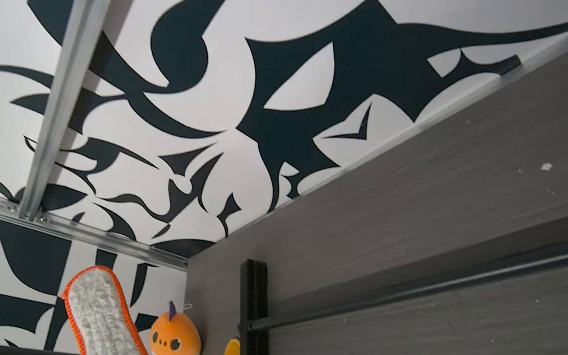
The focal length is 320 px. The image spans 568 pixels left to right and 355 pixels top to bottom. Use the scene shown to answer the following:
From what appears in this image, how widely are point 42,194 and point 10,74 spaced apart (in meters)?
0.298

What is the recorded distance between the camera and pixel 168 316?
2.004ft

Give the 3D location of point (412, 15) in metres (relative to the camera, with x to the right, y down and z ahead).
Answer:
(0.127, -0.152, 0.381)

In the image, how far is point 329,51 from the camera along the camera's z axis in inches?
15.98

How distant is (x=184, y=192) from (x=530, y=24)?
0.521 m

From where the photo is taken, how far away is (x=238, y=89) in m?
0.437

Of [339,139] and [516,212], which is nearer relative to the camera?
[516,212]

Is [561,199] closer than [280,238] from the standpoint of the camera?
Yes

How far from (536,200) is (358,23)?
240 mm

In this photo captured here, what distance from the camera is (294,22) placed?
376 mm

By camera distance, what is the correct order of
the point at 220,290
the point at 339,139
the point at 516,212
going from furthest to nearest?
the point at 220,290
the point at 339,139
the point at 516,212

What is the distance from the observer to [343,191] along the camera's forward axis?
0.526 m

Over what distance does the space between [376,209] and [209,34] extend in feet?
0.991

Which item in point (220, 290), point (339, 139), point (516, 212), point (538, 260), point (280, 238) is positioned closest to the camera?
point (538, 260)

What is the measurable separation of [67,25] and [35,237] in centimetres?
52.8

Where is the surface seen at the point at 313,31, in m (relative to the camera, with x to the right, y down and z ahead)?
(0.028, -0.147, 0.385)

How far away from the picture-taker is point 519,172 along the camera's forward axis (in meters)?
0.370

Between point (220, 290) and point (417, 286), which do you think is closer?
point (417, 286)

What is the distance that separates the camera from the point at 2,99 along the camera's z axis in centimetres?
40.6

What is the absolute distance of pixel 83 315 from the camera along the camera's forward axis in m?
0.284

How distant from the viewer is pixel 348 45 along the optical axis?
0.402 meters

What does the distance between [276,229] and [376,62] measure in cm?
31.5

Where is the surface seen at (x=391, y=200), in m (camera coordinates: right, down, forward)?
(0.140, 0.032, 0.460)
